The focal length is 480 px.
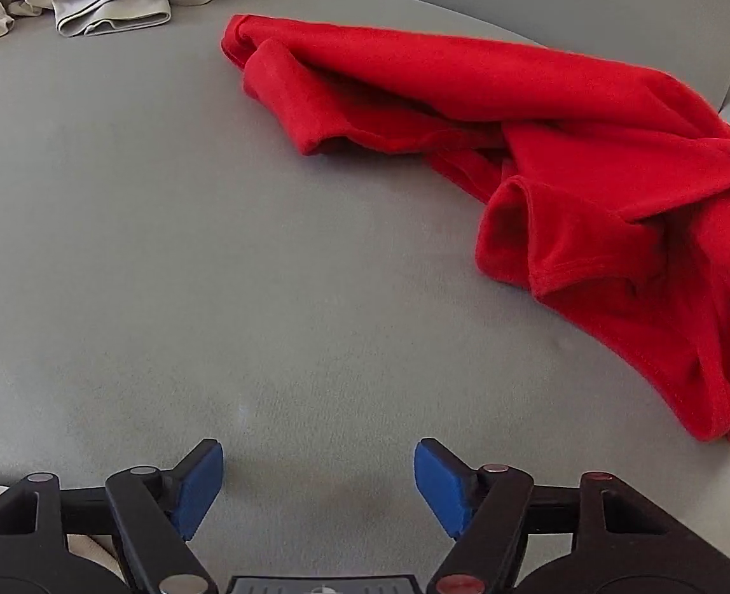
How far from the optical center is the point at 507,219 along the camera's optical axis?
226mm

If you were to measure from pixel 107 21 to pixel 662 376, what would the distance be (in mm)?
493

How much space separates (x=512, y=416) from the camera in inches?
8.09

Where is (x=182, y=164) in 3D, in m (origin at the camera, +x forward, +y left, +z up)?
(0.246, 0.102, 0.077)

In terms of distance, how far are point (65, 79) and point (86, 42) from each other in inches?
2.39

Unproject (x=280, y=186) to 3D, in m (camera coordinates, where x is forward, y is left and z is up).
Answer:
(0.251, 0.046, 0.061)

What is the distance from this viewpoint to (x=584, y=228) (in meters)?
0.209

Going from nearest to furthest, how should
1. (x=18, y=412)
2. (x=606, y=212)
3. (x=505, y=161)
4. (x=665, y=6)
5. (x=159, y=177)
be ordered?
(x=18, y=412) → (x=606, y=212) → (x=159, y=177) → (x=505, y=161) → (x=665, y=6)

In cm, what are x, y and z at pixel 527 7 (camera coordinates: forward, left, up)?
(45.7, -19.7, 34.1)

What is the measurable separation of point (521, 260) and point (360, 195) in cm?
9.4

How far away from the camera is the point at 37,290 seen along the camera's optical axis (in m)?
0.181

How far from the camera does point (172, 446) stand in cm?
16.1

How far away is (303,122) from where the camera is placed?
26.1 cm

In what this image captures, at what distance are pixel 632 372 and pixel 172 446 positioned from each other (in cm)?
24.0

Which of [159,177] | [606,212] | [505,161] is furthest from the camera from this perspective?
[505,161]

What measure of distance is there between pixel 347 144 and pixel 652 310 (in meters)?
0.207

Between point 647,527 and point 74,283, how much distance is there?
0.228 meters

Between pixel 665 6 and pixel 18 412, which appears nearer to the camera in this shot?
pixel 18 412

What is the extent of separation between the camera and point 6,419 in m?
0.147

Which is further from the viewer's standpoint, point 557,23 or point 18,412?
point 557,23

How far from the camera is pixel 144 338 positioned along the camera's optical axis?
0.183m

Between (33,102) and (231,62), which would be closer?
(33,102)

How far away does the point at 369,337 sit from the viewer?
0.690ft
